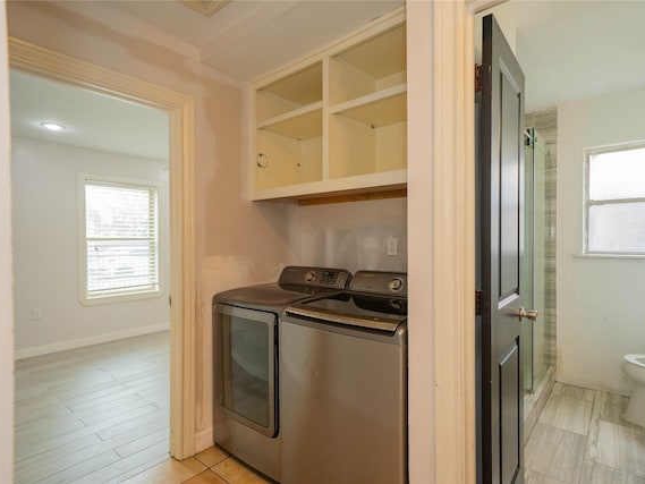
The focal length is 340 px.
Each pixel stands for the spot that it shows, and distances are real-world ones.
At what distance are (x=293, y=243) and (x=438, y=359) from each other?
1616mm

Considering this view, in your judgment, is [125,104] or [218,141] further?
[125,104]

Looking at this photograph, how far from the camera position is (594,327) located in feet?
9.30

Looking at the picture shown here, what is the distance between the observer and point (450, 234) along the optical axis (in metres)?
1.11

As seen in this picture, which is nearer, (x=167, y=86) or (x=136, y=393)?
(x=167, y=86)

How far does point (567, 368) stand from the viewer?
2965mm

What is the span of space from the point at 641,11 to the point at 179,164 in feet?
8.61

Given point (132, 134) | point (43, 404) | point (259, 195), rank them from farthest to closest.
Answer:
point (132, 134), point (43, 404), point (259, 195)

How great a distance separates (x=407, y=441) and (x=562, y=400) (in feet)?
7.24

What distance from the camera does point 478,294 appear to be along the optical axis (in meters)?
1.17

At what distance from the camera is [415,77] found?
121cm

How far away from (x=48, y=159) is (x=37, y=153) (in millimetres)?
103

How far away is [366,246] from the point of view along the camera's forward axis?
2.19 m

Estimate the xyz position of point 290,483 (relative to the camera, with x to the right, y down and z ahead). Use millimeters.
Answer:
(-154, 1184, 1650)

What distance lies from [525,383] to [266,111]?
2.71m

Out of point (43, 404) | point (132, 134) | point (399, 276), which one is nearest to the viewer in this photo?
point (399, 276)

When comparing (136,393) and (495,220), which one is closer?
(495,220)

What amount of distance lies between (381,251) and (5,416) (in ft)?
6.02

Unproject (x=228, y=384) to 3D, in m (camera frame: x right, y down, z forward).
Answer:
(-0.56, 0.85, 2.01)

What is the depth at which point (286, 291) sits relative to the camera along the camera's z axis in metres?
2.07

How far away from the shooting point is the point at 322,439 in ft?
4.94

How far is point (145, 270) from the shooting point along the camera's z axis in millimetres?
4879

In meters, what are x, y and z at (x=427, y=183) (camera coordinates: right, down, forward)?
(0.37, -0.21, 1.17)
